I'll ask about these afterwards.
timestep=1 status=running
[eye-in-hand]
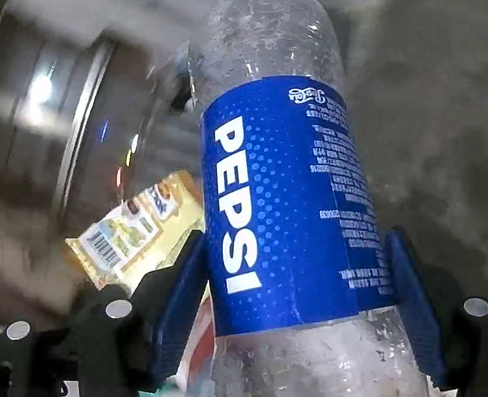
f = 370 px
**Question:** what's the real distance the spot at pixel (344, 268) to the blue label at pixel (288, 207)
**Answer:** 2.3 cm or so.

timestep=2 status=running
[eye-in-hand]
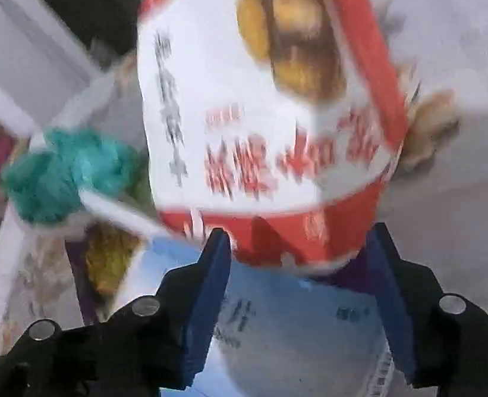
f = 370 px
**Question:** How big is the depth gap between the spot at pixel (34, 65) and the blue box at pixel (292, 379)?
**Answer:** Around 112.7 cm, I think.

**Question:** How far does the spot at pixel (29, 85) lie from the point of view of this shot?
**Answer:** Its depth is about 123.3 cm.

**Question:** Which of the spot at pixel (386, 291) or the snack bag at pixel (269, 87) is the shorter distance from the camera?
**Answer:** The spot at pixel (386, 291) is the nearer one.

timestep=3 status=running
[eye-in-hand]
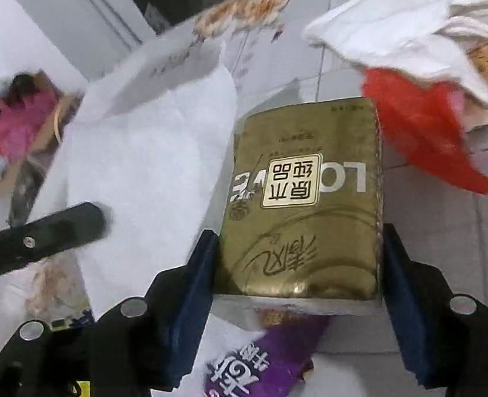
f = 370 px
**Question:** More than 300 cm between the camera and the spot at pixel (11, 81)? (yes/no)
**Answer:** no

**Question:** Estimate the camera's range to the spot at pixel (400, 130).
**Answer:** 16.8 cm or so.

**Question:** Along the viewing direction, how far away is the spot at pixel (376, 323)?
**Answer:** 16.5 cm, roughly.

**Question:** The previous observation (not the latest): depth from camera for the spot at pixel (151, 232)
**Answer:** About 20.6 cm from the camera.

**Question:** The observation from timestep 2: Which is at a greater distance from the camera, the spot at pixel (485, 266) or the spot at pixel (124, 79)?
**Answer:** The farther one is the spot at pixel (124, 79).

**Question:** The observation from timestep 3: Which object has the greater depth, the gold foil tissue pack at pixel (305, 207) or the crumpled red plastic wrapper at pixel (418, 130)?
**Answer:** The crumpled red plastic wrapper, I'd say.

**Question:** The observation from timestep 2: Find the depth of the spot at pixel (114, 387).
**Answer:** 6.1 cm, roughly.

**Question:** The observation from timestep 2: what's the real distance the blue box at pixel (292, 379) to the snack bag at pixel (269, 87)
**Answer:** Roughly 10.4 cm.

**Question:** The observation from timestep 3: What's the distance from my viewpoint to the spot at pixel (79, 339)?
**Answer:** Estimated at 8.2 cm.

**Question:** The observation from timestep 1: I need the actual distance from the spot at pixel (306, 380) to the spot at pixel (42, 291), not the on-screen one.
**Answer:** approx 234.2 cm

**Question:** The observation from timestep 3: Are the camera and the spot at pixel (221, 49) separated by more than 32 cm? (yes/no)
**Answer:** yes

